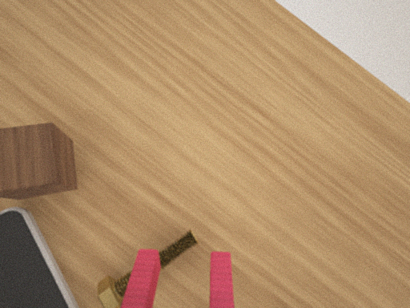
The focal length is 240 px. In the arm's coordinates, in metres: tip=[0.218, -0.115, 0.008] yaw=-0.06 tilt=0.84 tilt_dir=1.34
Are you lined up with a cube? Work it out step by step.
Cube: pixel (35, 161)
Where the gripper would land if it went straight down: (177, 245)
Offset right in the picture ~ -0.082 m
Offset up in the picture ~ 0.045 m
Picture right, in the arm's axes = (cos(yaw), sin(yaw)) = (cos(-0.06), sin(-0.06)) = (0.998, -0.060)
Picture up, in the arm's axes = (-sin(yaw), cos(yaw)) = (0.060, 0.998)
Move = offset right * picture right + offset up * picture up = -0.082 * (0.998, -0.060) + 0.045 * (0.060, 0.998) = (-0.079, 0.050) m
Target = tip + move = (0.218, -0.115) + (-0.079, 0.050) = (0.139, -0.065) m
Distance to move = sqrt((-0.079)**2 + 0.050**2) = 0.093 m
Lined up (within 0.02 m)? 0.093 >= 0.02, so no
